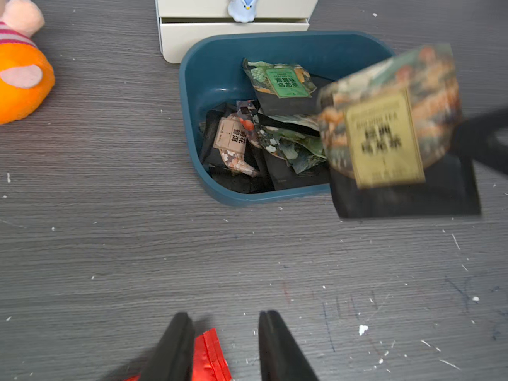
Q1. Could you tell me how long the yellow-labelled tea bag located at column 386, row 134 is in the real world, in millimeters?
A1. about 49mm

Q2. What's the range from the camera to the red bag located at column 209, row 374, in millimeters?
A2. about 202mm

